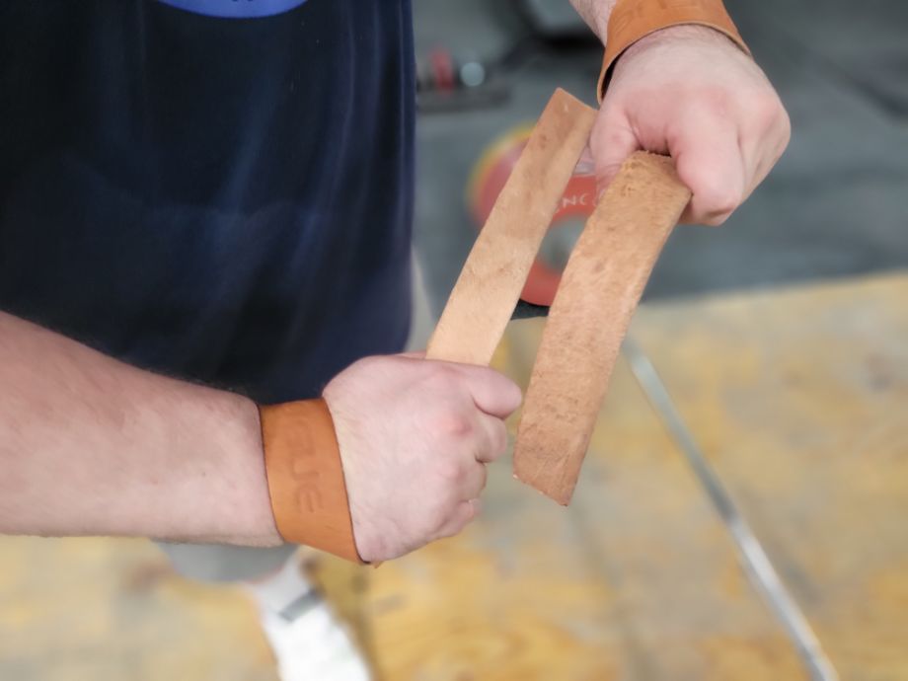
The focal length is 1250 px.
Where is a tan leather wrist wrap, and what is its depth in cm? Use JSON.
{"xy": [306, 478], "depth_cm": 58.0}
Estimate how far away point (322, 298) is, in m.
0.80
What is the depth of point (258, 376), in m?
0.80
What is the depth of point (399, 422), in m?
0.58
